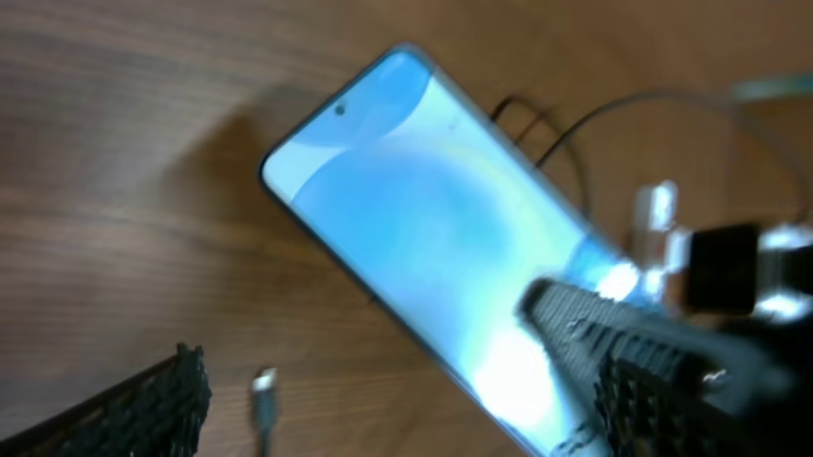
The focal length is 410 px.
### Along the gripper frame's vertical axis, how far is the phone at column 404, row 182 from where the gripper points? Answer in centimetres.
up 2.3 cm

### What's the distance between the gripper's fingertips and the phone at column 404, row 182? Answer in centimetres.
7.0 cm

